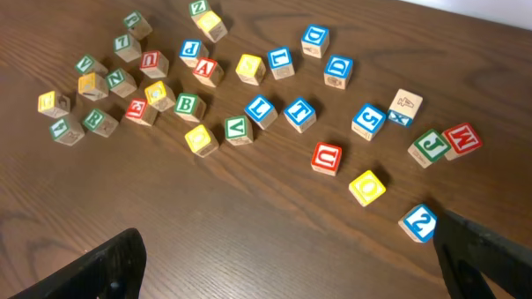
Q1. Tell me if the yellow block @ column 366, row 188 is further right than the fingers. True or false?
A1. True.

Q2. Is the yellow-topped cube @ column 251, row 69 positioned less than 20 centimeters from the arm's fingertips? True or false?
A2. False.

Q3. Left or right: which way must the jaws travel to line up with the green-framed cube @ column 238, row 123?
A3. Left for the green-framed cube @ column 238, row 123.

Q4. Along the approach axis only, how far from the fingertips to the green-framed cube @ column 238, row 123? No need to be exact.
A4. 28 centimeters from the fingertips.

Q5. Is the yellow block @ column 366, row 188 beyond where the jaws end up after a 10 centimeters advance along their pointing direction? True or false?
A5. True.

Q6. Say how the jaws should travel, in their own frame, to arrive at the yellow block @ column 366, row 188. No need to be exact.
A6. In the end effector's own frame, reaching the yellow block @ column 366, row 188 takes a move of 10 centimeters to the right, 11 centimeters down and 20 centimeters forward.

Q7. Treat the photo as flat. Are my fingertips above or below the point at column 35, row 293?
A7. The fingertips appear above the point at column 35, row 293 in the photo.

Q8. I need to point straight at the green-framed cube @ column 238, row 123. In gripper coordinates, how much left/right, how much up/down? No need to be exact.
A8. It's 6 centimeters to the left and 7 centimeters down.

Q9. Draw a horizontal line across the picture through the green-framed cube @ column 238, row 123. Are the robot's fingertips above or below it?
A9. In the picture, the robot's fingertips are below the green-framed cube @ column 238, row 123.

